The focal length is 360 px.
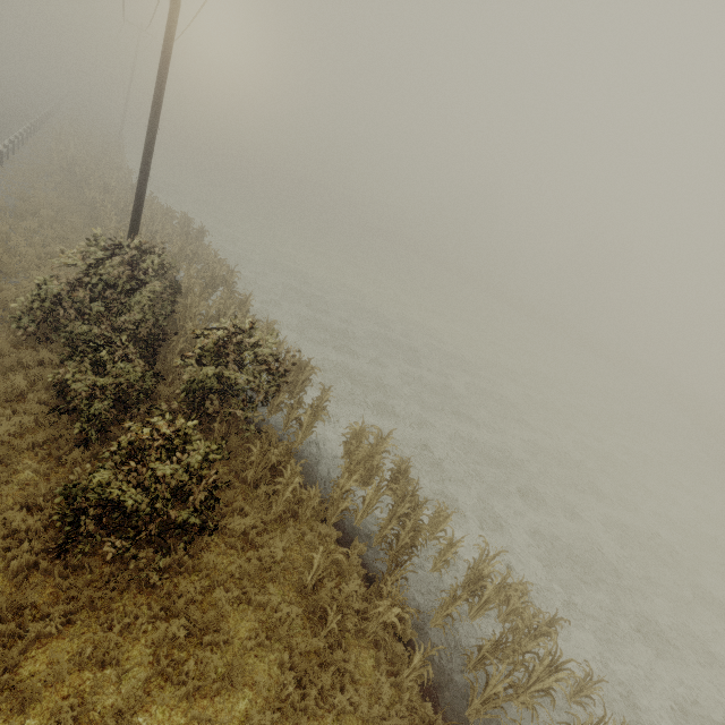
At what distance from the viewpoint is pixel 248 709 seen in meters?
5.93

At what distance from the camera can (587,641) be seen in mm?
9992

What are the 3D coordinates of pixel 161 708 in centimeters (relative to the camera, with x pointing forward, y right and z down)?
(555, -308, 530)

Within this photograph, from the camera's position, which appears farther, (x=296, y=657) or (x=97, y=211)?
(x=97, y=211)

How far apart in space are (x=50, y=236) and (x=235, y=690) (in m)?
19.2

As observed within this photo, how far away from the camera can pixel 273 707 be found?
19.0 ft

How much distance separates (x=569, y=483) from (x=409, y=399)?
859 centimetres

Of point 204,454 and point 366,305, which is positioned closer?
point 204,454

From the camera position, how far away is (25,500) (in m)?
7.16

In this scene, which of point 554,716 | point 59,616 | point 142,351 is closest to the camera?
point 59,616

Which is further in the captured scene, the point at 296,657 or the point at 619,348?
the point at 619,348

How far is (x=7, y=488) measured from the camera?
6.96 metres

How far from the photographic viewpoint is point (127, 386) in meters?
9.06

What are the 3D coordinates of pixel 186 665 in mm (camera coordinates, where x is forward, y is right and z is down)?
(5816, -2826, 4862)

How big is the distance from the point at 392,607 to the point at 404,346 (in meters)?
18.5

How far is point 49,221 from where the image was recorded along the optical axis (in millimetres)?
17562

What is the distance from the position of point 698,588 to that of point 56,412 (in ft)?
74.5

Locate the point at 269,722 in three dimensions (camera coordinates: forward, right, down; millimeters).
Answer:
(5480, -1413, 5438)

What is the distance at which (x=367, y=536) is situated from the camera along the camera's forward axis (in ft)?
32.5

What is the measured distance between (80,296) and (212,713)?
10.5m

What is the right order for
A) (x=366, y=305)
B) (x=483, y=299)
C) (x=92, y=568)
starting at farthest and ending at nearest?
(x=483, y=299)
(x=366, y=305)
(x=92, y=568)
